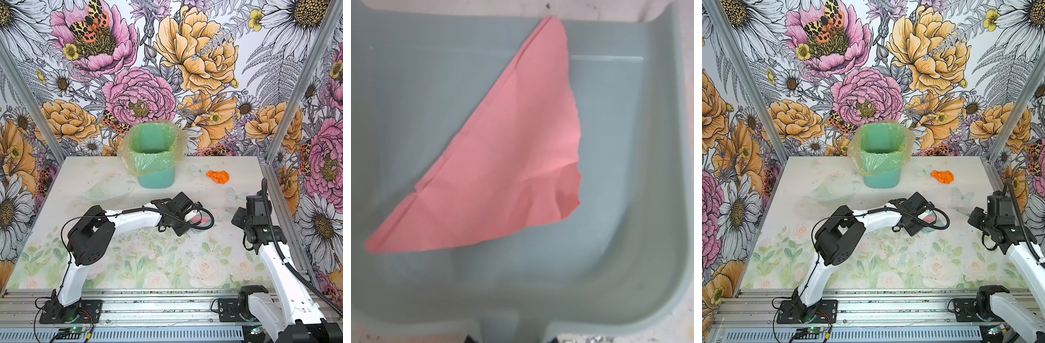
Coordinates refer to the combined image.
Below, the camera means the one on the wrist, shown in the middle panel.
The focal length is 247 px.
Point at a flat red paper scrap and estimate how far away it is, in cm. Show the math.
Position in the image: (502, 166)
Edges: (458, 132), (567, 218)
Size in pixels = sqrt((567 - 458)^2 + (218 - 132)^2) = 139 px
True size: about 5.6 cm
Depth = focal length * true size / size in pixels = 247 * 5.6 / 139 = 10.0 cm
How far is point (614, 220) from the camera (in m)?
0.10
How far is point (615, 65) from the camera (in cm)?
10.7
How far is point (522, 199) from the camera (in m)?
0.10
